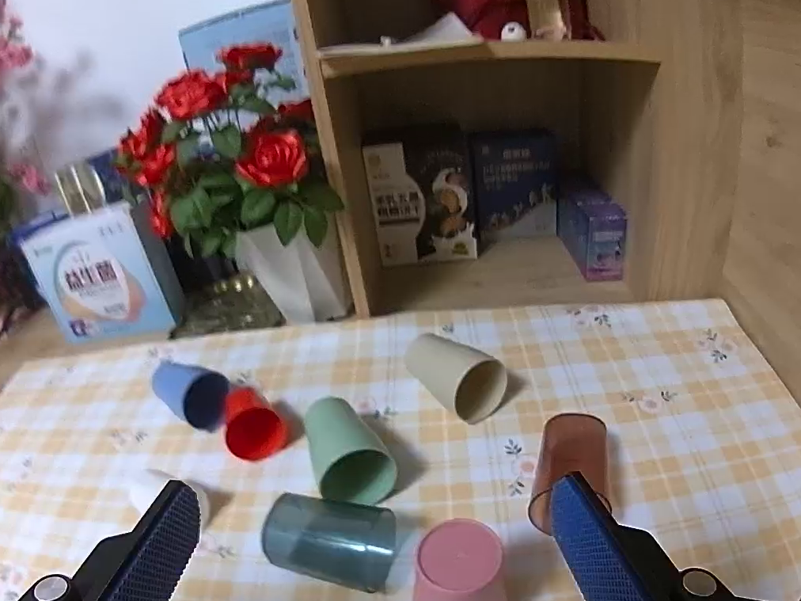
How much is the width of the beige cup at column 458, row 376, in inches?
Approximately 2.6 inches.
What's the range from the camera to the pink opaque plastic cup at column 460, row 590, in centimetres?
About 25.7 centimetres from the camera.
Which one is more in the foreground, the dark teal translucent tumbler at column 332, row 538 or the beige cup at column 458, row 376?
The dark teal translucent tumbler is closer.
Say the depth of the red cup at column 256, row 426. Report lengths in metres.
The red cup at column 256, row 426 sits about 0.513 metres away.
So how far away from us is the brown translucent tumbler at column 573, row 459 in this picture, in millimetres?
It's roughly 360 millimetres from the lens.
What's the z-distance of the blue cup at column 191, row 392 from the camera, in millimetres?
I'd estimate 539 millimetres.
